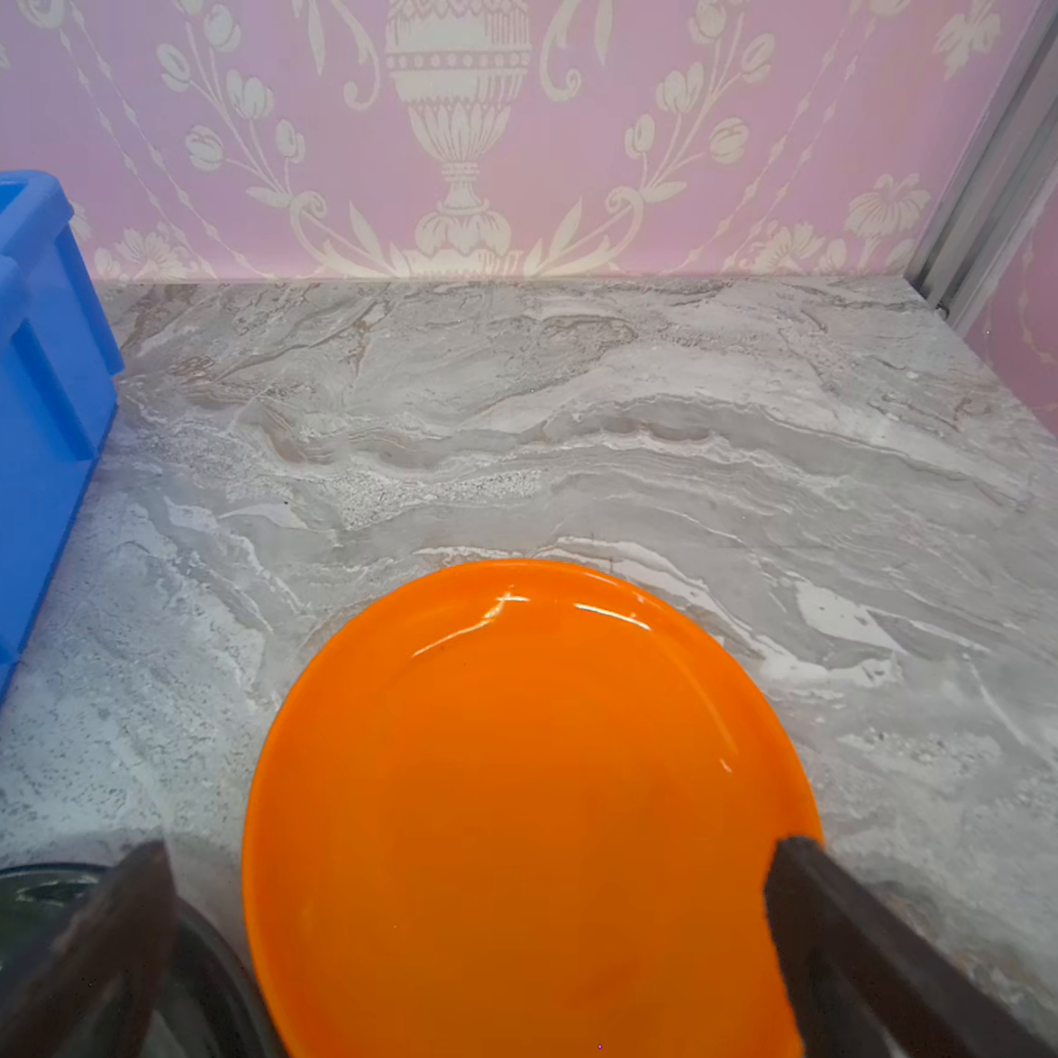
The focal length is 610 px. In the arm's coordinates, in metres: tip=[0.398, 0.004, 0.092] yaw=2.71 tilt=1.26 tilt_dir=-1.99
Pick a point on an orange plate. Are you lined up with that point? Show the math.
Orange plate: at (532, 790)
Where the gripper would land if it went straight down: (468, 990)
Offset right in the picture ≈ 0.019 m
Offset up in the picture ≈ 0.045 m
Picture right, in the arm's axes = (cos(yaw), sin(yaw)) = (cos(2.71), sin(2.71)) = (-0.908, 0.418)
Picture up, in the arm's axes = (-sin(yaw), cos(yaw)) = (-0.418, -0.908)
Move = offset right * picture right + offset up * picture up = 0.019 * (-0.908, 0.418) + 0.045 * (-0.418, -0.908) = (-0.036, -0.033) m
New position = tip + move = (0.398, 0.004) + (-0.036, -0.033) = (0.362, -0.029) m
Distance to move = sqrt((-0.036)^2 + (-0.033)^2) = 0.049 m
Lined up (within 0.02 m)? 0.049 >= 0.02, so no
